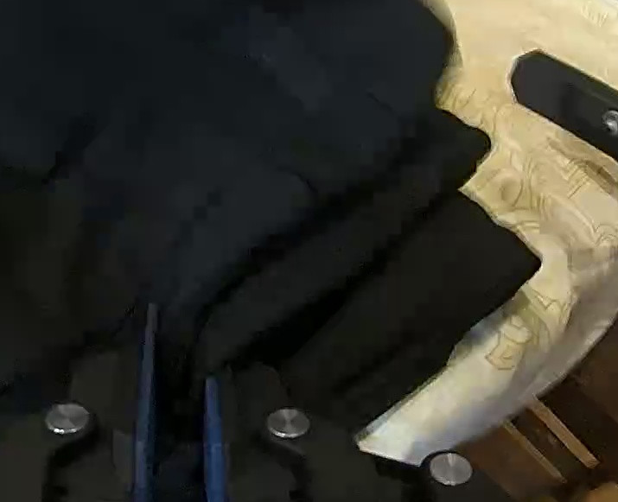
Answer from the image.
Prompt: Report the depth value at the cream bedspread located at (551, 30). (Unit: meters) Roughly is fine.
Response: The cream bedspread located at (551, 30) sits about 0.37 m away.

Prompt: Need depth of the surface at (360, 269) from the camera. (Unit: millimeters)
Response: About 132 mm.

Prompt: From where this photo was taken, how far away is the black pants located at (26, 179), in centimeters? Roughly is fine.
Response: That's 15 cm.

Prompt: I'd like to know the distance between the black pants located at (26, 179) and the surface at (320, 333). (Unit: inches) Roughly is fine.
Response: Roughly 4 in in a straight line.

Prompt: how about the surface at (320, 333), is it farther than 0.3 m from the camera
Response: No.

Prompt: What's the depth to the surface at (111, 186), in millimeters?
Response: 142 mm.

